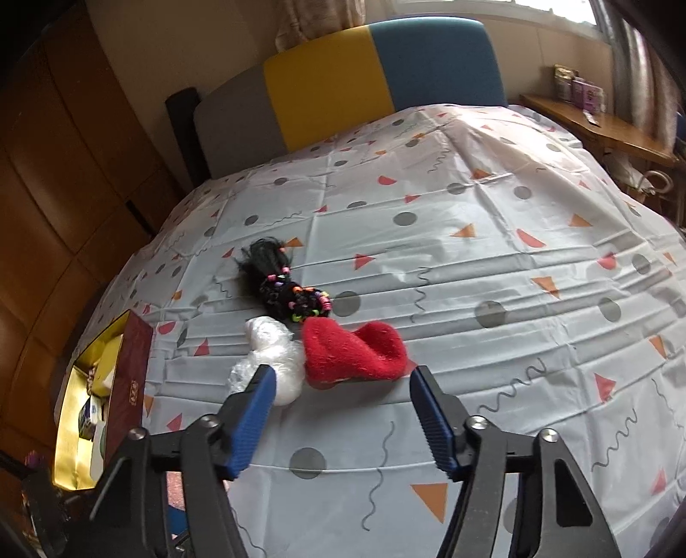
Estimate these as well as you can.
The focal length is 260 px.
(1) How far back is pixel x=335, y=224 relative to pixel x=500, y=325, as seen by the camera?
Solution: approx. 6.2 in
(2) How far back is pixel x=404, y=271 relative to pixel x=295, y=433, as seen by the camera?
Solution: approx. 2.9 in
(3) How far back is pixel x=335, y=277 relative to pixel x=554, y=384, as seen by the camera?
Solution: approx. 5.6 in
